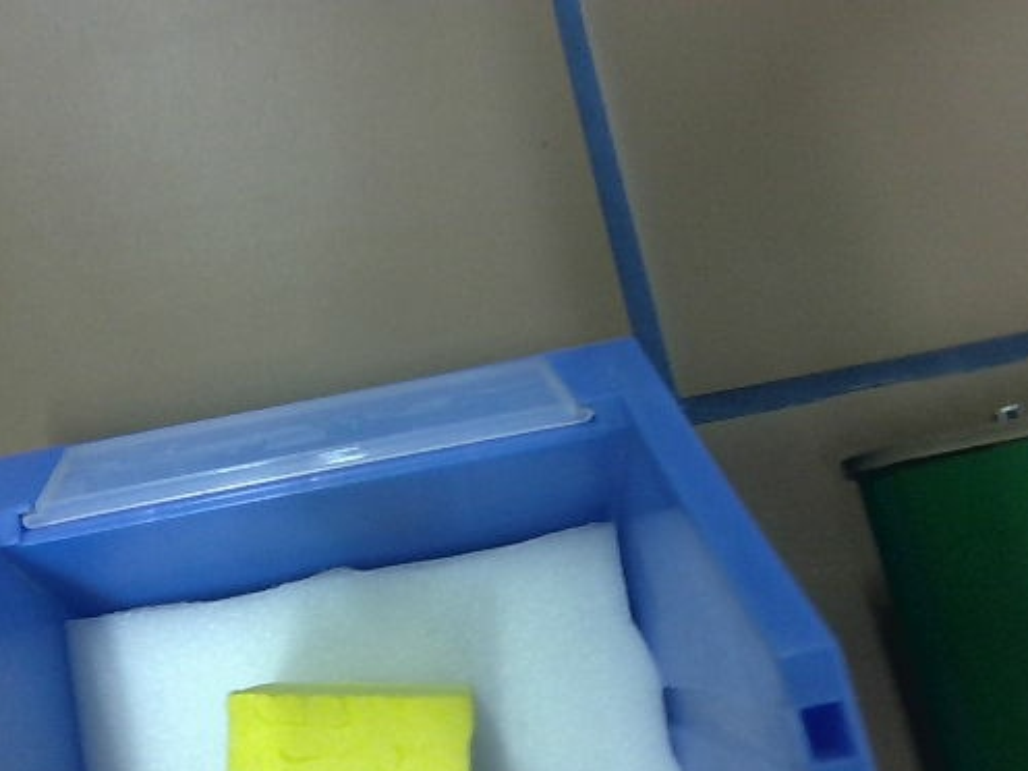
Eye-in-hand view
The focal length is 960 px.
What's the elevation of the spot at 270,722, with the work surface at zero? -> Its height is 9.2 centimeters.
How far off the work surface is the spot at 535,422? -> Its height is 6.7 centimeters.
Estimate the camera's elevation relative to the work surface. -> It's 31.6 centimeters up.
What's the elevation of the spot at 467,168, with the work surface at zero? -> Its height is 0.0 centimeters.
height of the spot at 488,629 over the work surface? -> It's 3.2 centimeters up.
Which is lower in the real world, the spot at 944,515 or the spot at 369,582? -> The spot at 369,582 is lower.
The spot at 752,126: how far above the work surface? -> It's 0.0 centimeters up.
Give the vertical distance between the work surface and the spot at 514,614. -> Its height is 3.2 centimeters.
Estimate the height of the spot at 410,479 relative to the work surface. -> It's 6.4 centimeters up.
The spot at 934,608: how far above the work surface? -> It's 6.7 centimeters up.
